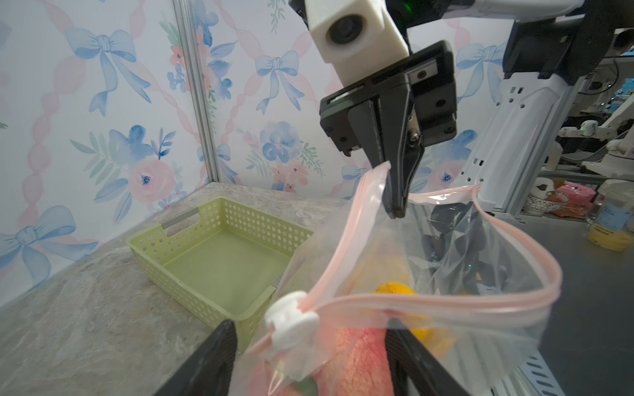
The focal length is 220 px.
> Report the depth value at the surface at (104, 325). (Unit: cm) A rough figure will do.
35 cm
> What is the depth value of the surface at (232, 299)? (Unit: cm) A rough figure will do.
39 cm
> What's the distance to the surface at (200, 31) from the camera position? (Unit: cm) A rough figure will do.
69 cm
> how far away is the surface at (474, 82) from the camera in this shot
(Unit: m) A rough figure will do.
0.57 m
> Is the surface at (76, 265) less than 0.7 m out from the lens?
Yes
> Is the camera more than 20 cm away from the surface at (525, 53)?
Yes
